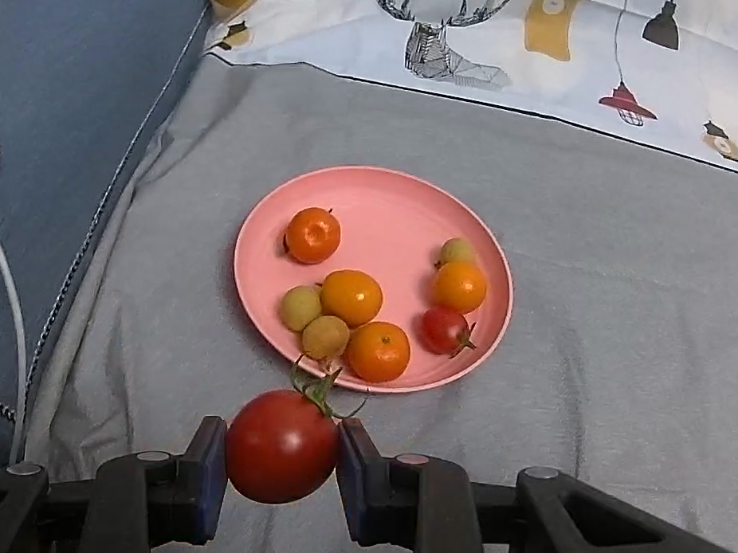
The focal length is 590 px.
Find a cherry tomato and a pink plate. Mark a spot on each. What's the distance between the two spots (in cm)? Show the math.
Cherry tomato: pixel (311, 239), depth ≈ 42.3 cm
Pink plate: pixel (395, 221), depth ≈ 46.4 cm
Gap across the image ≈ 7.1 cm
Depth gap = 46.4 − 42.3 = 4.1 cm
Straight-line distance = √(gap across the image² + depth gap²) = √(7.1² + 4.1²) = 8.2 cm
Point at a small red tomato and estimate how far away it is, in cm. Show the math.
Position in the image: (444, 328)
Edges: (420, 331), (471, 331)
Span in pixels = 471 − 420 = 51 px
True span ≈ 3.5 cm
Distance = focal length × true span ÷ span in pixels = 590 × 3.5 ÷ 51 = 40.5 cm
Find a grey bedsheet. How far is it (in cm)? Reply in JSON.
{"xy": [688, 296], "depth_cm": 44.2}
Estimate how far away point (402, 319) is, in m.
0.41
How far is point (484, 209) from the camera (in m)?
0.49
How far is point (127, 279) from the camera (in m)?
0.41
